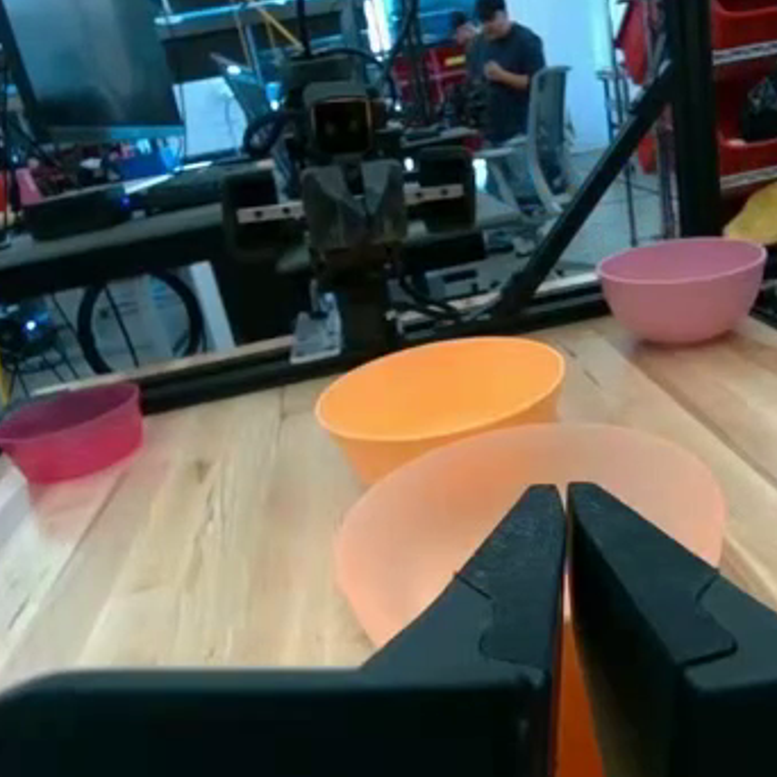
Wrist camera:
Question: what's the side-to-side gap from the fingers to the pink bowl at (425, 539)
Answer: left 0.050 meters

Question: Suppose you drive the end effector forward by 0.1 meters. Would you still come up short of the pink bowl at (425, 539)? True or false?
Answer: true

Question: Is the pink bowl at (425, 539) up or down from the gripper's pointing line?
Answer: down

